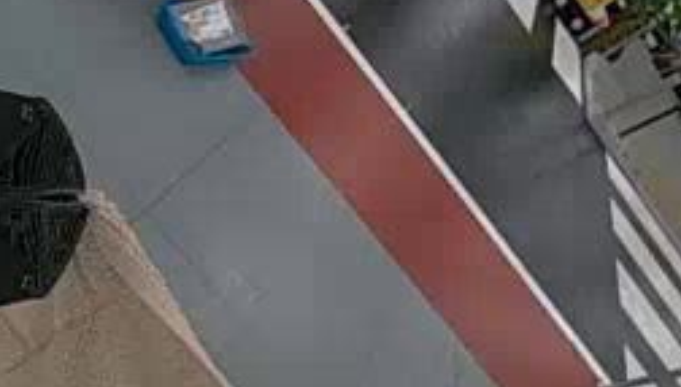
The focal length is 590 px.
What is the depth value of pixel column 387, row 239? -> 235 cm.
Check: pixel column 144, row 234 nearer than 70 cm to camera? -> Nope.
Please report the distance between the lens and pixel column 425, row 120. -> 317 cm.
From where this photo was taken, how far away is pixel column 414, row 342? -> 216 cm.
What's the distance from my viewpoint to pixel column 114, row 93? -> 162 cm.
